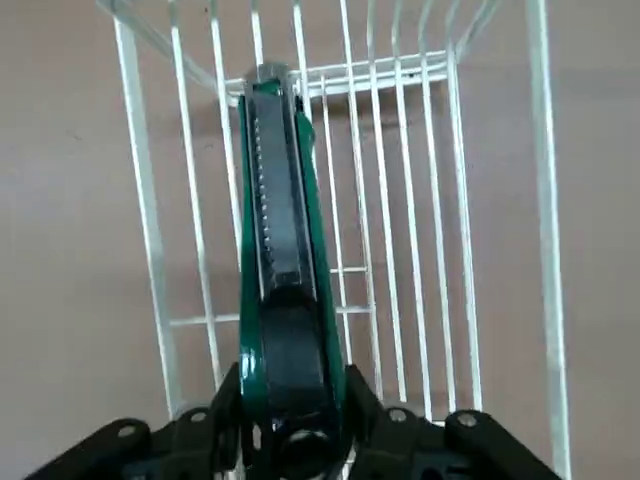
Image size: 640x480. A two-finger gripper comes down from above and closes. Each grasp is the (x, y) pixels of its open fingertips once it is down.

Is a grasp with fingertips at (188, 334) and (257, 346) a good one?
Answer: Yes

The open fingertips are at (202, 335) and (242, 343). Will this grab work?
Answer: Yes

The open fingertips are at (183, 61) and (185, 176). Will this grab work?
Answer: No

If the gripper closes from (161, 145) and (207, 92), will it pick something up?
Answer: No

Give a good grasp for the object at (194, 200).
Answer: [[147, 160], [222, 76]]

